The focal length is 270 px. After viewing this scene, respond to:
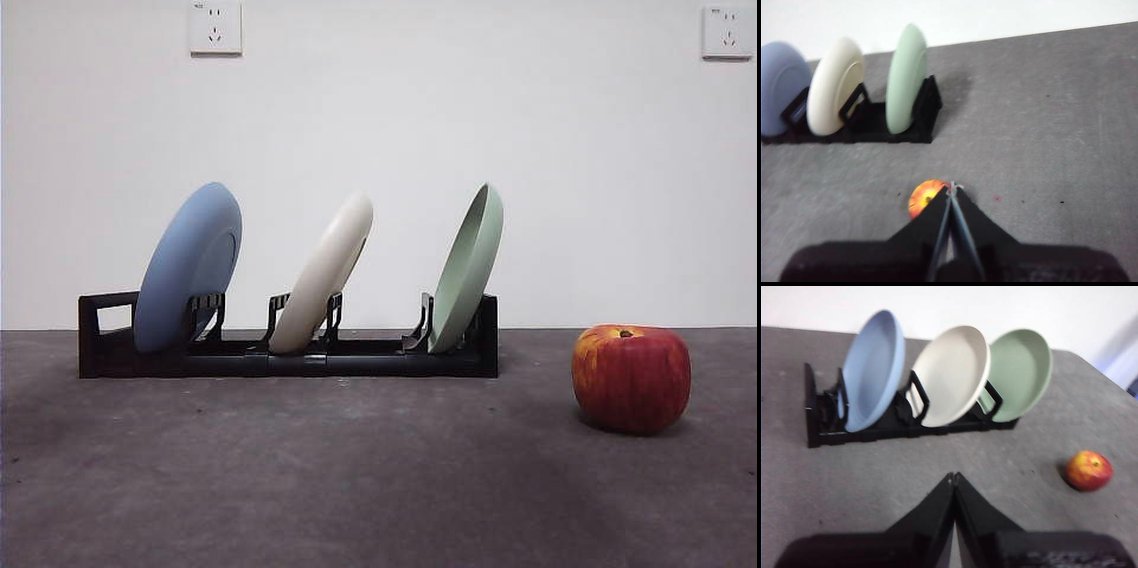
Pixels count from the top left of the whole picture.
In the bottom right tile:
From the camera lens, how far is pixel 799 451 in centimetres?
40.2

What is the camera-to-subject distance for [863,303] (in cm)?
68.4

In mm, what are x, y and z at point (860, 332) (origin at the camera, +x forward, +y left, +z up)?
(472, 164, 167)

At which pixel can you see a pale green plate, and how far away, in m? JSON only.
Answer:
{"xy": [1020, 373], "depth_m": 0.562}

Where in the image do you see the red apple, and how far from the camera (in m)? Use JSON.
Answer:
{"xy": [1089, 470], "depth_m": 0.476}

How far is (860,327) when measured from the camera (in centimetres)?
72.4

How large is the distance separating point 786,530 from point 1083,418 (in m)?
0.70

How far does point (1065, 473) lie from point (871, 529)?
383 millimetres

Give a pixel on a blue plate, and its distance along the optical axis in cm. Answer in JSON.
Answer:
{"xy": [873, 368], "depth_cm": 45.6}

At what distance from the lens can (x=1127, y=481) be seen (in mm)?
580

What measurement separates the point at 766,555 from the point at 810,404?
0.19m

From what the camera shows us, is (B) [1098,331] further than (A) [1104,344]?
No

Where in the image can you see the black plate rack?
(820, 421)

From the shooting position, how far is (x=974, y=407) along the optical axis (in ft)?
1.93

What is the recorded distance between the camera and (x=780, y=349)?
0.57 metres

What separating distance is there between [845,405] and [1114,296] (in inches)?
43.56

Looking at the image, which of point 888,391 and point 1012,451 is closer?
point 888,391

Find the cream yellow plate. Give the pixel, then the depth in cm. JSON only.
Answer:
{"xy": [952, 374], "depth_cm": 51.3}

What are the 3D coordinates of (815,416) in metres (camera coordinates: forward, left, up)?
(0.381, 0.196, 0.015)

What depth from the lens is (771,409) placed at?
444 mm

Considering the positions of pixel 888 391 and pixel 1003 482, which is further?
pixel 1003 482

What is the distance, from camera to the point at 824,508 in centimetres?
35.1
